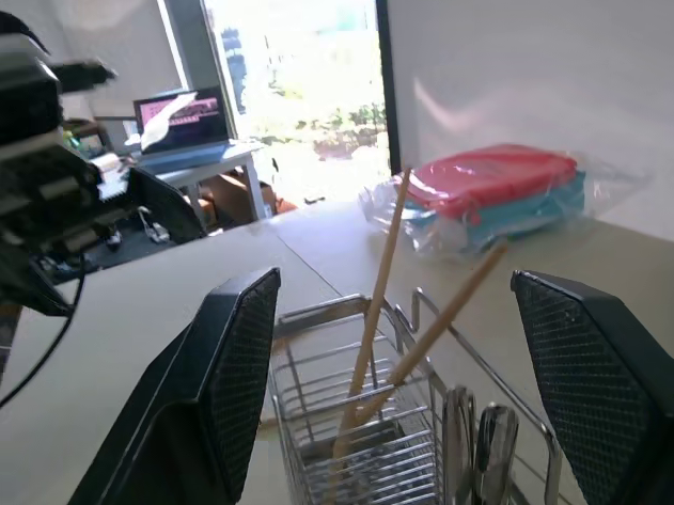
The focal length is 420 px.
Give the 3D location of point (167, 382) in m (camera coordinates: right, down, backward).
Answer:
(-0.025, 0.019, -0.060)

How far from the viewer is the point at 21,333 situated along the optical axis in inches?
21.10

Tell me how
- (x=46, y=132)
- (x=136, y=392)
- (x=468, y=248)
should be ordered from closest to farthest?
(x=136, y=392) < (x=46, y=132) < (x=468, y=248)

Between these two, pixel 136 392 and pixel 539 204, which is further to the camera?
pixel 539 204

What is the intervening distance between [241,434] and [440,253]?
1.663 ft

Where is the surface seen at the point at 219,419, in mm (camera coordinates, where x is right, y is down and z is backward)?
(-18, 25, -62)

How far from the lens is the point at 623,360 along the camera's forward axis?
0.064m

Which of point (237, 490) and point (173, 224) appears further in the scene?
point (173, 224)

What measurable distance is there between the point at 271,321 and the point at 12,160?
18.3 centimetres

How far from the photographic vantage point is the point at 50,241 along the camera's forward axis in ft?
0.706

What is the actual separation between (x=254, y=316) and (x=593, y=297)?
6.2 cm

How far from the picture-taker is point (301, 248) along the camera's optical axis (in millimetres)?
701

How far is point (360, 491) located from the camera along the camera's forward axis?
0.280 m

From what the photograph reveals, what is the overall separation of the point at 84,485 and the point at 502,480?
148 millimetres

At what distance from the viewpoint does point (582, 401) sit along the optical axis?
0.239ft

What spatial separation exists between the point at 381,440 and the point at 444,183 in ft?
1.366

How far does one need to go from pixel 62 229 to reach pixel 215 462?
7.96 inches

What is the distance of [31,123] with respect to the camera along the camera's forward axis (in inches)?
7.67

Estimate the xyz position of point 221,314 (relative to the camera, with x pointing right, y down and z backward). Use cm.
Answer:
(-2.0, 1.1, -7.3)

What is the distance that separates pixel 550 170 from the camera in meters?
0.609

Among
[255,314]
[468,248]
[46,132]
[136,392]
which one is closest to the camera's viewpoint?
[136,392]

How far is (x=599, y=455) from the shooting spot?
0.068 m

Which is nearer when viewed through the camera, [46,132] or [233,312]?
[233,312]
